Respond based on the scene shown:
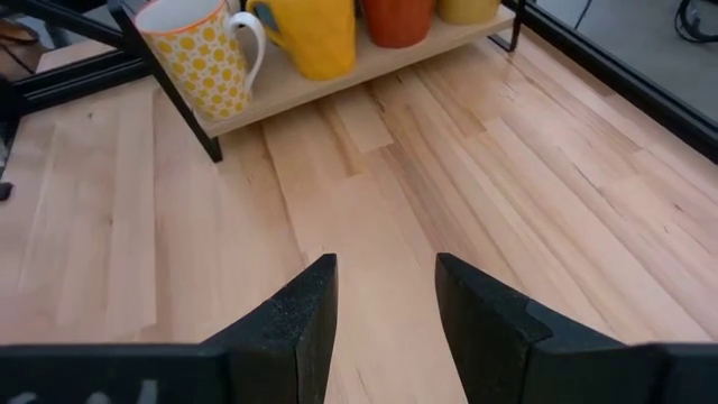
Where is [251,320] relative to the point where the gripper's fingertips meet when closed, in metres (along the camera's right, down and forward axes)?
(-0.029, 0.003, -0.043)

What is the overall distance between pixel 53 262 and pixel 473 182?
436 millimetres

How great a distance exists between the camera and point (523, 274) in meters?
0.302

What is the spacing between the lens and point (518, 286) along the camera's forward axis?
297 millimetres

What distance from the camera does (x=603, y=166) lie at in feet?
1.161

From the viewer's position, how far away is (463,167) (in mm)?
375

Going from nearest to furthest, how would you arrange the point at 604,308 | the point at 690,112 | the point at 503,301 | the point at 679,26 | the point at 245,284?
the point at 503,301, the point at 604,308, the point at 245,284, the point at 690,112, the point at 679,26

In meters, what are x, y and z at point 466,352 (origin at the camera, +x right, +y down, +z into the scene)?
(0.025, 0.034, 0.084)

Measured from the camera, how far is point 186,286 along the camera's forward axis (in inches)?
13.26

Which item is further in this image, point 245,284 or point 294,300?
point 245,284

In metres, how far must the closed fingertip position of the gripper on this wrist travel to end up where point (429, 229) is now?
0.236

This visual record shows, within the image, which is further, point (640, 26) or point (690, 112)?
point (640, 26)

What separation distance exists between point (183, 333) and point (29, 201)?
291 mm

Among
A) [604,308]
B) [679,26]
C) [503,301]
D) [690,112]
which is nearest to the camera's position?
[503,301]

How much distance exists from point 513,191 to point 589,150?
97 millimetres

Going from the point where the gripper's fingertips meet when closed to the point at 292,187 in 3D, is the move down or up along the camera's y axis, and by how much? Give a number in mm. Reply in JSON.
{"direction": "up", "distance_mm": 35}

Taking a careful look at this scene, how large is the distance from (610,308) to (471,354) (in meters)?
0.263

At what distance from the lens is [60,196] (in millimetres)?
428

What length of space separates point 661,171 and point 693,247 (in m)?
0.082

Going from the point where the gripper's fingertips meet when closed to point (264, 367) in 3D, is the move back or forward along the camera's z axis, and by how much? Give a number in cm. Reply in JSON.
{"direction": "back", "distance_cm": 6.4}

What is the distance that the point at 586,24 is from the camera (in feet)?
6.090

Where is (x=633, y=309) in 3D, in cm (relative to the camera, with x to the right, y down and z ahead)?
(21.0, 8.0, 27.5)

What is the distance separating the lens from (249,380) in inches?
1.61

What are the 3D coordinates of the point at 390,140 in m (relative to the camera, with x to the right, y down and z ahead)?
(0.039, -0.071, 0.411)

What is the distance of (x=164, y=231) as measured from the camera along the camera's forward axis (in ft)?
1.239

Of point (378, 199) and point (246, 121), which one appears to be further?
point (246, 121)
